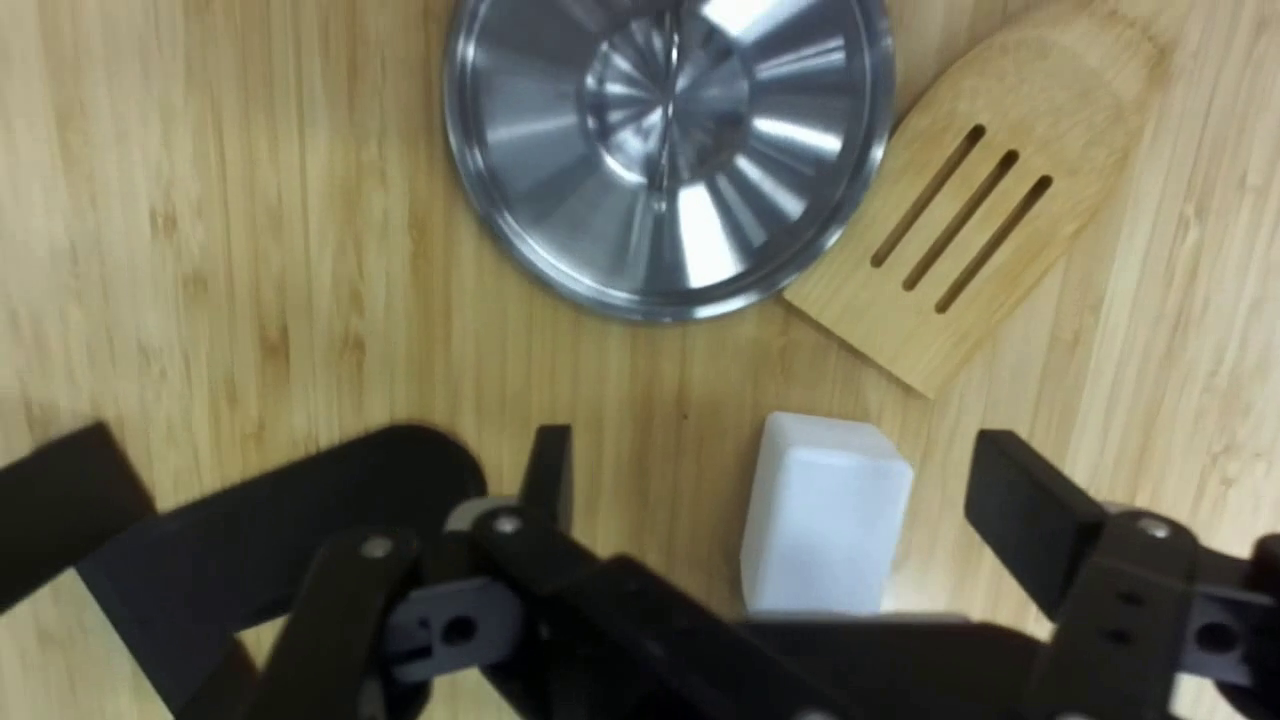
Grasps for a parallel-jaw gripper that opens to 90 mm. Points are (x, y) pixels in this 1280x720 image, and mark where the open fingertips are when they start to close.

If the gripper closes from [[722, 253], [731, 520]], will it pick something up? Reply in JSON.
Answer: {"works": false, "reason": "finger_hits_object"}

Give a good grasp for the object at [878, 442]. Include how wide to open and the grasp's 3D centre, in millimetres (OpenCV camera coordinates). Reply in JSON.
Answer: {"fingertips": [[717, 490], [913, 513]], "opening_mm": 61, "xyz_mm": [54, 43, 226]}

